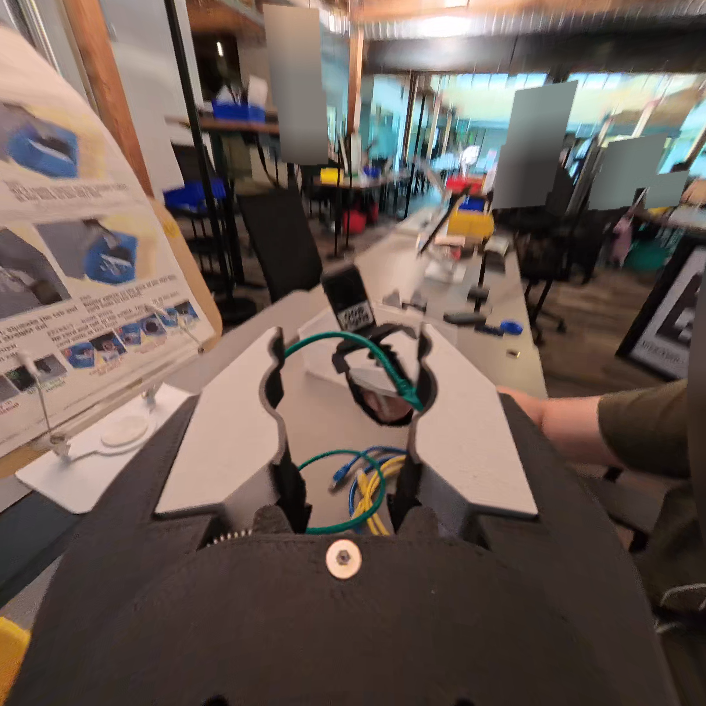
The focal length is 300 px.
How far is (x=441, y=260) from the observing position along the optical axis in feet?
4.85

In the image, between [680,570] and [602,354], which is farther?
[602,354]

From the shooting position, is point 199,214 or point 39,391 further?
point 199,214

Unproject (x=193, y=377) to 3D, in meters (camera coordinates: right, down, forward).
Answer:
(-0.329, 0.051, 0.612)

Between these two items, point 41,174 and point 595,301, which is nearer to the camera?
point 41,174

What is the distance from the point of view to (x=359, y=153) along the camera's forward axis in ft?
11.26

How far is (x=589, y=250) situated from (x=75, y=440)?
257.7 centimetres

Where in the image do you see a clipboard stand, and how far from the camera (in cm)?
(95, 267), 35.4 cm

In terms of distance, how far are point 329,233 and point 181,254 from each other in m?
4.59

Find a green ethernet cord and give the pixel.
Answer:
[402,388]

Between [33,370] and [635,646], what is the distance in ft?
1.48

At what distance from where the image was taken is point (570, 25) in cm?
396.3

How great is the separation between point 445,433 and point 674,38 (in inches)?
267.68

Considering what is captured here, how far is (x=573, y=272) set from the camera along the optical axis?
1.93 m

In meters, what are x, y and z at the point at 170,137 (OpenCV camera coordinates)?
(-2.627, -3.098, 4.263)

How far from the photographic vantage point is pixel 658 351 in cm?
69.8

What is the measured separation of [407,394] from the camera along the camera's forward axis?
0.21m

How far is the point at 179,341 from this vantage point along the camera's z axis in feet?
1.43

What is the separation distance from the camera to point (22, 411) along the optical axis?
293mm
